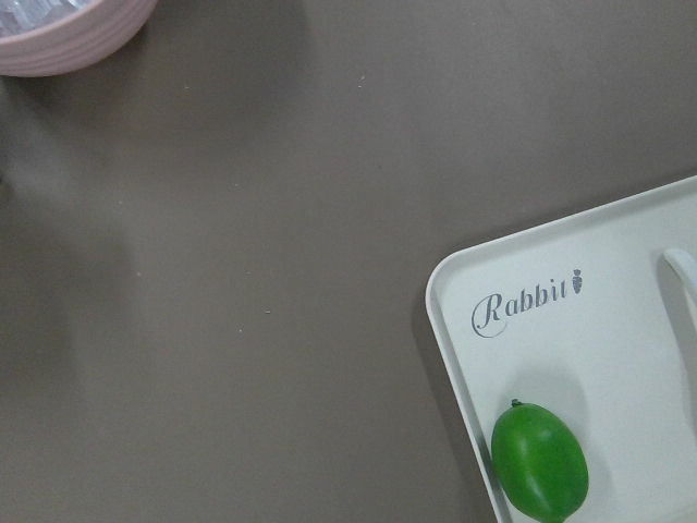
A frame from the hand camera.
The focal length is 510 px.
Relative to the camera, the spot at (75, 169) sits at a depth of 350 mm.
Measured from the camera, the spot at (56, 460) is 319 mm away.
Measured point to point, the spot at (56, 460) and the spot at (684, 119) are 507 mm apart.
